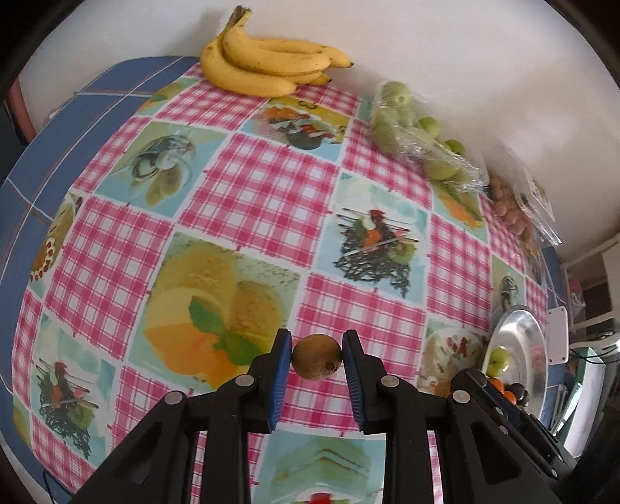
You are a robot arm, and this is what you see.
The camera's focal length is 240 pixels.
the point at (x=392, y=410) z-depth - 6.4 cm
the point at (x=365, y=139) vs the point at (x=270, y=215) farther - the point at (x=365, y=139)
the point at (x=350, y=266) distance from viewpoint - 20.7 cm
foreground pick, the point at (x=356, y=201) vs the point at (x=288, y=267) - the point at (x=288, y=267)
the point at (x=479, y=182) depth estimate - 24.1 cm
